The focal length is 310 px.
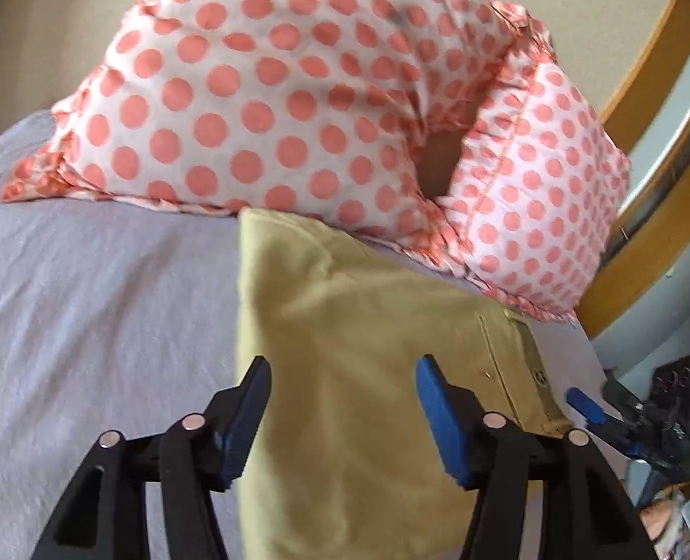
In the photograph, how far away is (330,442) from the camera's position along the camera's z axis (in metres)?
0.154

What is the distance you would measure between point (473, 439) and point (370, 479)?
4.23 inches

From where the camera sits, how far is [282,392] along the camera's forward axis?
0.162 m

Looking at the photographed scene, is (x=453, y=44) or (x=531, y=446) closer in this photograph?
(x=531, y=446)

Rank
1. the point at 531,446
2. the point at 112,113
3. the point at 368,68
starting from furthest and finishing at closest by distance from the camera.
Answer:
the point at 368,68, the point at 112,113, the point at 531,446

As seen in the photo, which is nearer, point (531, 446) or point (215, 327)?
point (531, 446)

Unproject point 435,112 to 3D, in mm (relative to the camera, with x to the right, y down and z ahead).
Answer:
(116, -215, 337)

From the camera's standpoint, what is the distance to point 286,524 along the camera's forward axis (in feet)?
0.374

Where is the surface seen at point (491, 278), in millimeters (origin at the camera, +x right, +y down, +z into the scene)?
(207, -3, 398)

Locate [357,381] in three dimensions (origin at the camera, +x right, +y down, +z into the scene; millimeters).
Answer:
(8, 65, 188)

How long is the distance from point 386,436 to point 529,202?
35.9 centimetres

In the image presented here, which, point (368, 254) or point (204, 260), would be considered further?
point (368, 254)

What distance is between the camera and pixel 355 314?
0.709 feet

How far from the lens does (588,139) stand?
31.5 centimetres

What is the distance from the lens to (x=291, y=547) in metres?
0.107

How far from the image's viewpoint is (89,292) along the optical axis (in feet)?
0.489

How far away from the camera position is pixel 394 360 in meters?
0.212

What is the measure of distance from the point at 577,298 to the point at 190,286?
615mm

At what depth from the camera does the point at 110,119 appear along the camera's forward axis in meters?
0.168

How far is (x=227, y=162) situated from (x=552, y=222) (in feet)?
1.348

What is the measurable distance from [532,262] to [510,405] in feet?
0.764

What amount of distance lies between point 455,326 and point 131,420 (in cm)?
26.5

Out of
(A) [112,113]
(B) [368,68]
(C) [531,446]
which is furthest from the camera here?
(B) [368,68]
